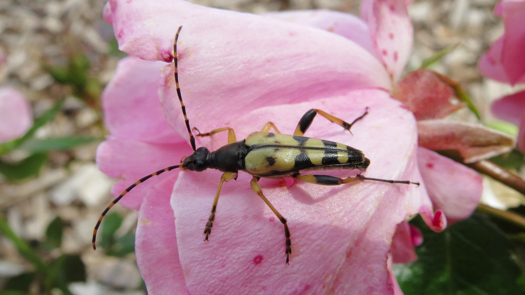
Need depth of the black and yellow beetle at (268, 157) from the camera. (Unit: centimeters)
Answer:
about 4.8 cm
